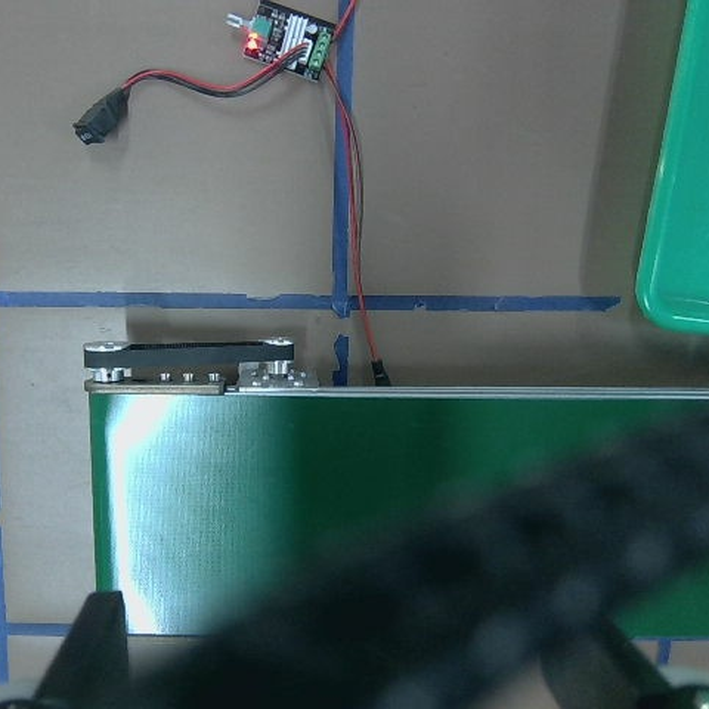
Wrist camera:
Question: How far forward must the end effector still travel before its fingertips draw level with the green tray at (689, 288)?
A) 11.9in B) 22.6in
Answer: A

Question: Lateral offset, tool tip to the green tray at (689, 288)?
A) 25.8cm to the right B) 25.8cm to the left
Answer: A

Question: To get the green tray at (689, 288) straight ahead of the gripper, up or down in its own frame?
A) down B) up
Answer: B

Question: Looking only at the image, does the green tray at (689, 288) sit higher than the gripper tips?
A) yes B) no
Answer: A

